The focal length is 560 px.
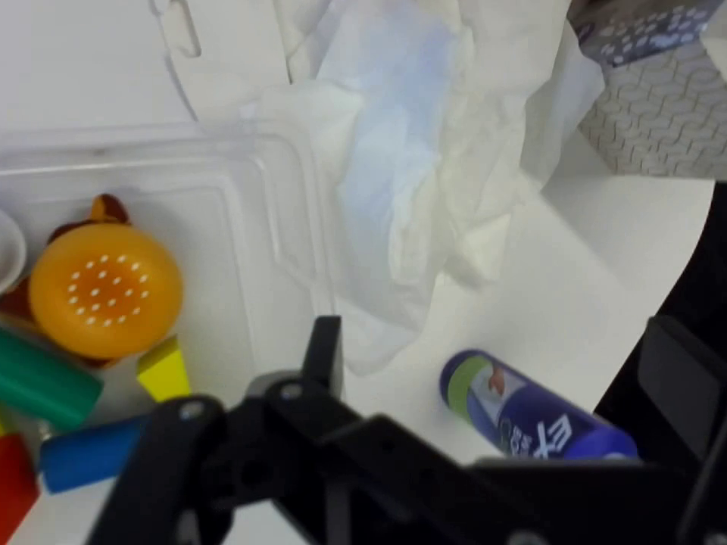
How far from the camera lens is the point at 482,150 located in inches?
12.86

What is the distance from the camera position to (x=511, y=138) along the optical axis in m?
0.351

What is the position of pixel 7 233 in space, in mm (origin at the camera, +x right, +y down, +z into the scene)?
(-175, -19, 283)

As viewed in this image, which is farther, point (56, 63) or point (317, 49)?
point (317, 49)

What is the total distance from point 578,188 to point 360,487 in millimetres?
367

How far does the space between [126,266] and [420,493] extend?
24.4 cm

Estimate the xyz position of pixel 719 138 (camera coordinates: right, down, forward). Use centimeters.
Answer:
(19.8, -7.4, 30.2)

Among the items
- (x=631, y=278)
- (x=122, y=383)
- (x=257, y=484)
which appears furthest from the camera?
(x=631, y=278)

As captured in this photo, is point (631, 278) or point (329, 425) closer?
point (329, 425)

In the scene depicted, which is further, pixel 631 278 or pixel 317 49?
pixel 631 278

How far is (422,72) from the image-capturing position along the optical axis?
13.39 inches

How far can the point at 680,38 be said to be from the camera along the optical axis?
0.270m

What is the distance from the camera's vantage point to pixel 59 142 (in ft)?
0.963

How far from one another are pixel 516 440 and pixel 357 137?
7.91 inches

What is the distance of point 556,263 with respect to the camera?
412mm

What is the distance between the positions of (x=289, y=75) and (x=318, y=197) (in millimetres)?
72

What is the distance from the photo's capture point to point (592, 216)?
0.415 m

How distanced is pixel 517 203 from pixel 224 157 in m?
0.201

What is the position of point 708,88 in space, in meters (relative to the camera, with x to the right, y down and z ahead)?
(0.178, -0.095, 0.280)

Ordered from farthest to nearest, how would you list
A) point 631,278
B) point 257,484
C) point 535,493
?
point 631,278 → point 257,484 → point 535,493

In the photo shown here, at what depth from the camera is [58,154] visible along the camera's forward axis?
0.967 ft

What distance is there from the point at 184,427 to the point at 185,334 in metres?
0.243

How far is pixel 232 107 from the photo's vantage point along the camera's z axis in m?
0.316
